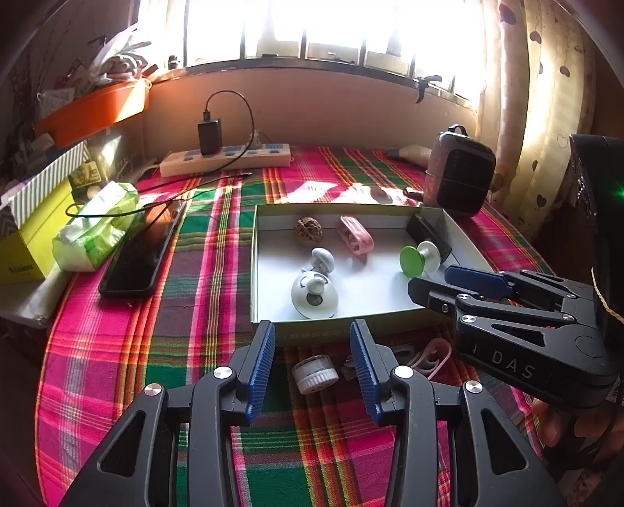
Query: Seen from the camera, which direction should I sweep my arm to get from the phone over to the green-and-white spool: left or right?
Result: Right
Query: If the gripper traveled in a straight line from the camera to each object, which trip would be shorter, the power strip or the phone?
Result: The phone
Query: Which way, right or left in the camera's view, would the power strip move if kicked on the side turned away from the green-and-white spool?
Result: Right
Query: If the arm adds an item to the right end of the row formed by the phone and the panda toy, which one does it go next to, the panda toy or the phone?
Result: The panda toy
Query: Suppose a lens blur is added that grows stronger with distance from the camera. Which of the power strip or the green-and-white spool would be more blurred?
Result: The power strip
